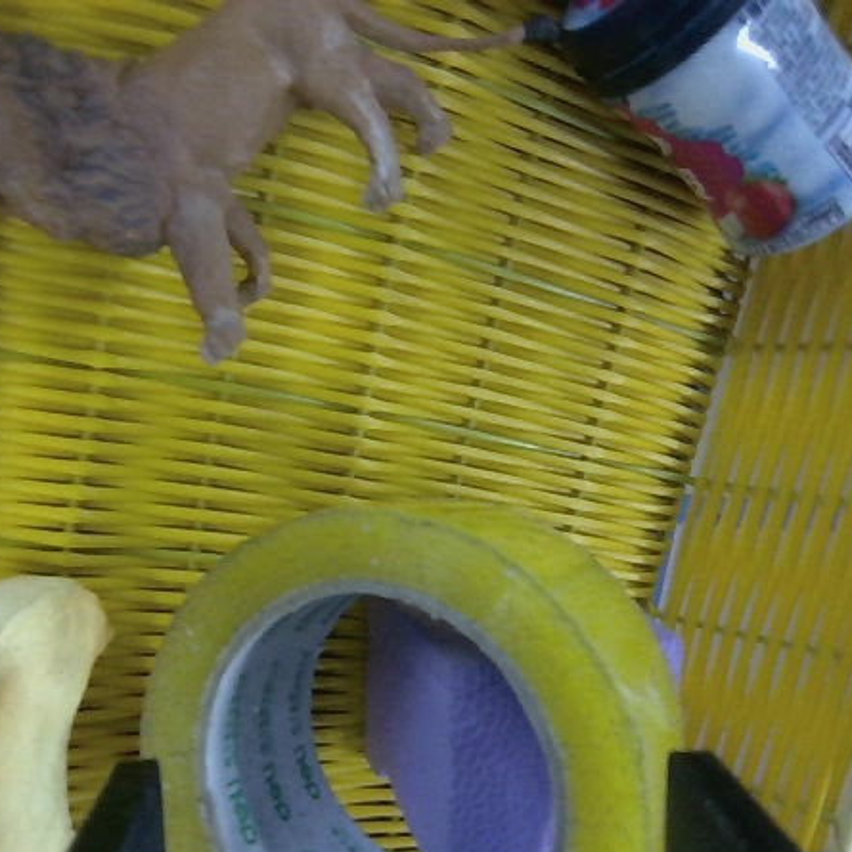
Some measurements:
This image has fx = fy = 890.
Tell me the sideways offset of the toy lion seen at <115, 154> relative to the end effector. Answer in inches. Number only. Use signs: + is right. -2.2
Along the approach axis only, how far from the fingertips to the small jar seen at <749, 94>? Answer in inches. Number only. 2.5
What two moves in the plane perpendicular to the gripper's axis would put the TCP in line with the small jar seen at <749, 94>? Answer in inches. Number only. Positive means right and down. [+3.3, -5.4]
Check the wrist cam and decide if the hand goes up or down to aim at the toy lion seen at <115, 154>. up
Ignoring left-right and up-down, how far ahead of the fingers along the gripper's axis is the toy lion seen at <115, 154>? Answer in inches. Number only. 0.9
